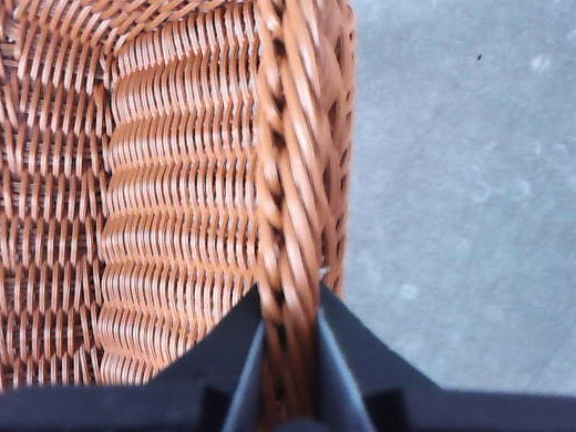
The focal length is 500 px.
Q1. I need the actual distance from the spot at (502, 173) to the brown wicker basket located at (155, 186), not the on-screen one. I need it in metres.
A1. 0.233 m.

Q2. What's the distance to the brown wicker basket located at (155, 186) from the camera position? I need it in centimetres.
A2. 22.9 cm.

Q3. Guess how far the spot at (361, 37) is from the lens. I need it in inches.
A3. 15.1 in.

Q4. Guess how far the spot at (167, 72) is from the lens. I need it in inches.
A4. 9.3 in.

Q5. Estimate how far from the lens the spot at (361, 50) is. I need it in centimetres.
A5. 38.2 cm.

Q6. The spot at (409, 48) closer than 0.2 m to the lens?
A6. No.

